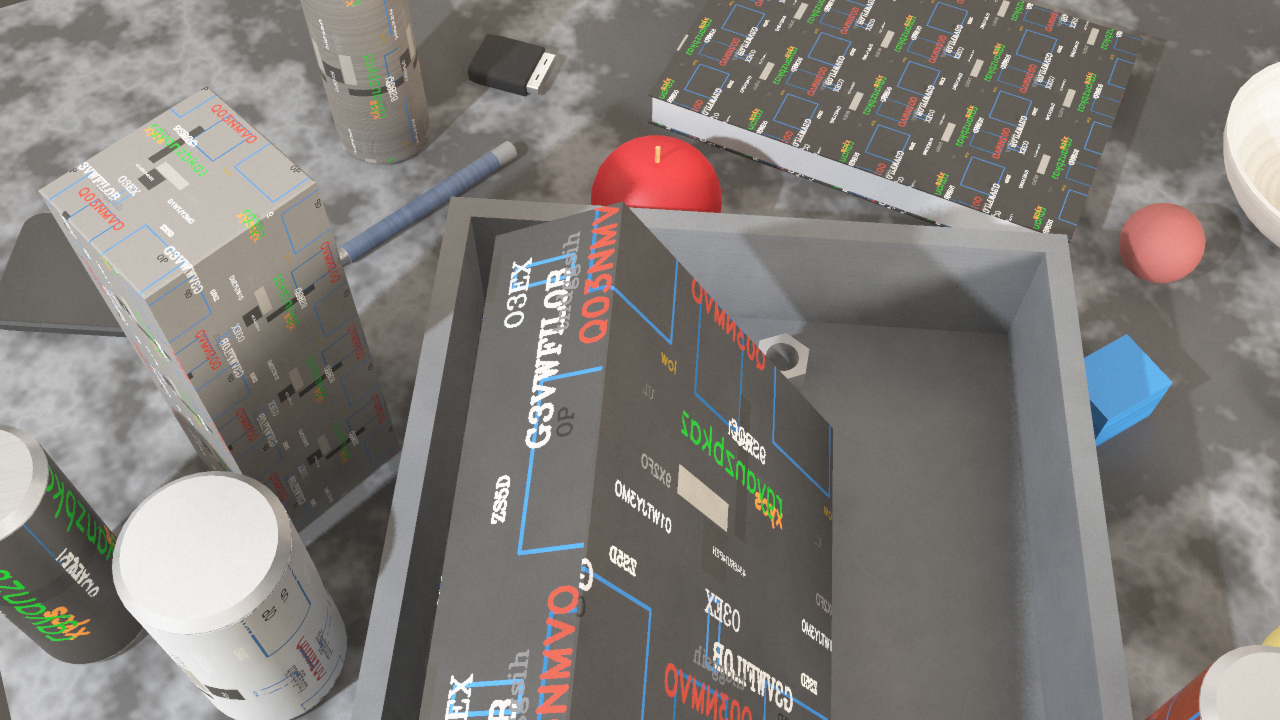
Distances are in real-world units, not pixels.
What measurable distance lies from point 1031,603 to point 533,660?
305 millimetres

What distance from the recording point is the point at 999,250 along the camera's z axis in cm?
61.1

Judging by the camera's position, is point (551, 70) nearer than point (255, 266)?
No

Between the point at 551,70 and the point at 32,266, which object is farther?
the point at 551,70

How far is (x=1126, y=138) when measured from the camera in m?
0.749

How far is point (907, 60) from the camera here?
748 mm

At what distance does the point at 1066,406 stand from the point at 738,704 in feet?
0.706

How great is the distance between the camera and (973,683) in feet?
1.873

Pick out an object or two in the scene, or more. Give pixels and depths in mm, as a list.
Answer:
- box (233, 300): 466 mm
- can (231, 595): 464 mm

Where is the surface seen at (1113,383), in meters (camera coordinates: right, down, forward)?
(0.231, 0.011, 0.621)

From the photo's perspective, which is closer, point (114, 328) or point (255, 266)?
point (255, 266)

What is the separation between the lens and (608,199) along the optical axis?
0.654 meters

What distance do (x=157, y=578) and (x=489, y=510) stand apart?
144mm

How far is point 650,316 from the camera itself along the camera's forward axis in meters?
0.448

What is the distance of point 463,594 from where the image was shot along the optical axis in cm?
39.9

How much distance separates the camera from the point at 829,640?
0.540 meters

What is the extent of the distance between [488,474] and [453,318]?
18.4 cm

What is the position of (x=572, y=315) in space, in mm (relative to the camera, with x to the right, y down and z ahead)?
(-23, -15, 431)
